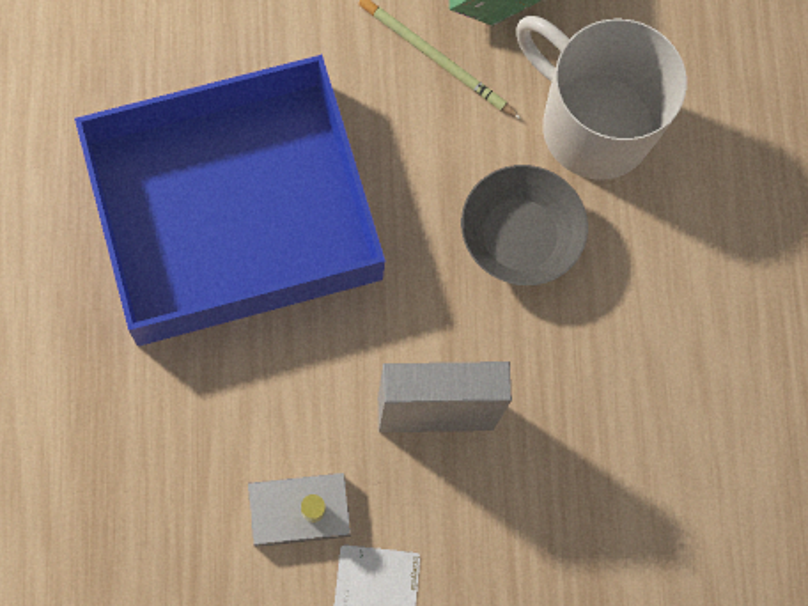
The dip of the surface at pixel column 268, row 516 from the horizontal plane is 0°.
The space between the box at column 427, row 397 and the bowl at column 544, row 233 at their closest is 2.9 inches.
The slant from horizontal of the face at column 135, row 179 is 0°.
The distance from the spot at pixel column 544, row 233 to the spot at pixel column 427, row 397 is 7.6 inches.
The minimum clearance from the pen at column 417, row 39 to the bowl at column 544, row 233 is 2.0 inches.
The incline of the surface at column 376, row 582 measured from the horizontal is 0°.
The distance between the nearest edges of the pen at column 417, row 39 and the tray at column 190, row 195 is 2.5 inches.
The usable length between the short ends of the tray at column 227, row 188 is 6.7 inches.
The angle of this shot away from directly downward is 16°.
